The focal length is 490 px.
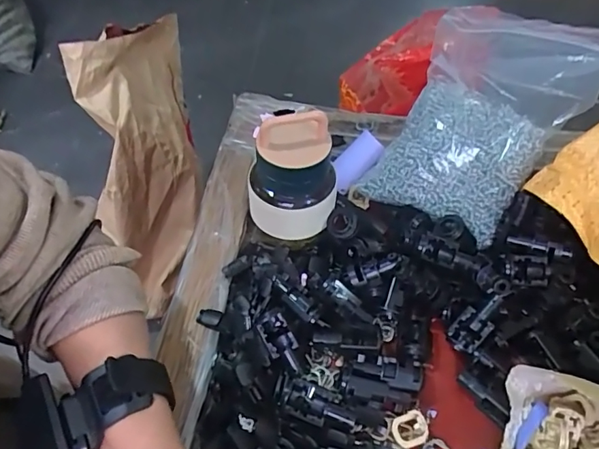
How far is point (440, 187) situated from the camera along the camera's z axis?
0.420 meters

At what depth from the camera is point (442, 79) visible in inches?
17.33

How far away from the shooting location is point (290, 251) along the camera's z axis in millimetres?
437

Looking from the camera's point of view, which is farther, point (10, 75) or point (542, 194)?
point (10, 75)

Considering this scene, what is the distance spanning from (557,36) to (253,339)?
351 millimetres

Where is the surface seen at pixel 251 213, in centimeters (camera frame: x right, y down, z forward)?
(-4.4, -1.0, 44.4)

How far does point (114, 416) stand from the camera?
276 millimetres

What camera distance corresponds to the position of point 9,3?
1.774 m

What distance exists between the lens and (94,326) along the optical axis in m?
0.303

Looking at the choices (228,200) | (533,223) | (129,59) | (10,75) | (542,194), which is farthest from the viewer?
(10,75)

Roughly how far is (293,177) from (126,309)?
156mm

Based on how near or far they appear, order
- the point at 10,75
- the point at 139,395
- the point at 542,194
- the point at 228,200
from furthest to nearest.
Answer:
the point at 10,75 > the point at 228,200 > the point at 542,194 > the point at 139,395

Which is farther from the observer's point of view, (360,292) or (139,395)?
(360,292)

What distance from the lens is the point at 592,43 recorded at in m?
0.408

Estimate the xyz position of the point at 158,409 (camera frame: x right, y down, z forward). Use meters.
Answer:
(-0.081, 0.107, 0.280)

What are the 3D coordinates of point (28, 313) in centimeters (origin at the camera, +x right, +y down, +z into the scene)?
(-17.6, 5.8, 31.5)

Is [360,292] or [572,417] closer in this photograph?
[572,417]

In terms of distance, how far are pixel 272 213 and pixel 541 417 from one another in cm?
26.1

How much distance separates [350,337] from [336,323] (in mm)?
16

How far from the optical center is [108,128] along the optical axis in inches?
31.70

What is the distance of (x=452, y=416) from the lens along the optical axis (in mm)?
369

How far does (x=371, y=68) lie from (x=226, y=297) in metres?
0.509
